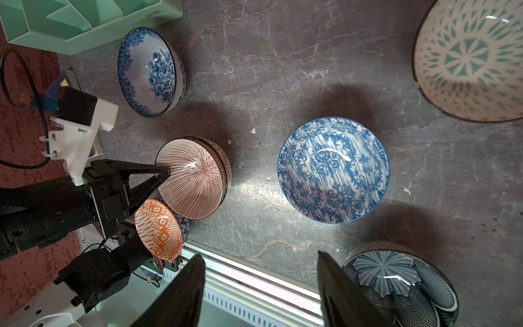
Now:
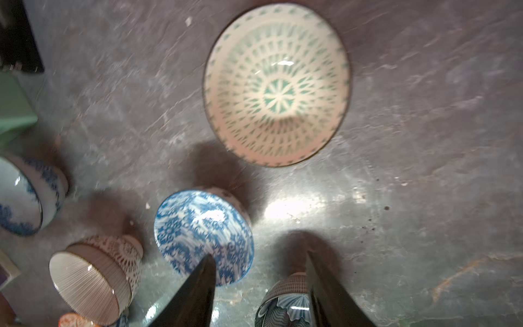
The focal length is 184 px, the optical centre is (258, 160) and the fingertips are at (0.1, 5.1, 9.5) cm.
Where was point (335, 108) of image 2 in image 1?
out of view
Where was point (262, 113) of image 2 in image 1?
[436, 70]
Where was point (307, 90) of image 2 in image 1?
[507, 59]
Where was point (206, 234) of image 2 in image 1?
[309, 175]
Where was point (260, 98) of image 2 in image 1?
[442, 54]
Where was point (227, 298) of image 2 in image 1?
[292, 243]
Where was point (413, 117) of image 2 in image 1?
out of view
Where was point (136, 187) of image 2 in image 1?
[251, 109]
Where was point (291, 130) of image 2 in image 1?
[466, 96]
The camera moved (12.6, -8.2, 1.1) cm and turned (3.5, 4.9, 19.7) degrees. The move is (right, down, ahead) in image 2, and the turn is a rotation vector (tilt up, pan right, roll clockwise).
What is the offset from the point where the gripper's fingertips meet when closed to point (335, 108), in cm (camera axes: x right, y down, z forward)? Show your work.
Same point in image 1: out of view, so can't triangulate
Depth by eye ≈ 15.0 cm
Right of the camera ≈ 6.3 cm
Down from the camera ≈ -3.9 cm
Offset = (right, down, depth) - fingertips = (6.3, -3.9, 15.0) - (0.1, 5.1, 9.5) = (6.2, -9.0, 5.5) cm
Between the fingers? no
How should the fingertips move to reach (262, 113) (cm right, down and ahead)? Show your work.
Same point in image 1: (436, 70)
Lens distortion: small
With the camera's turn undone = (436, 70) rotated by (-3.5, -4.9, -19.7) degrees = (369, 42)
Parallax in x = 369 - 262 = 107 px
Pixels from centre = 369 - 258 = 111 px
Depth = (focal length × move right - pixels from centre × move ahead) / parallax = (184 × 12.6 - 111 × 1.1) / 107 = (2318.4 - 122.1) / 107 = 2196.3 / 107 = 20.5 cm
Right of the camera ≈ 0.5 cm
Down from the camera ≈ -4.9 cm
Offset = (right, down, depth) - fingertips = (0.5, -4.9, 20.5) - (0.1, 5.1, 9.5) = (0.4, -10.0, 11.0) cm
Between the fingers? no
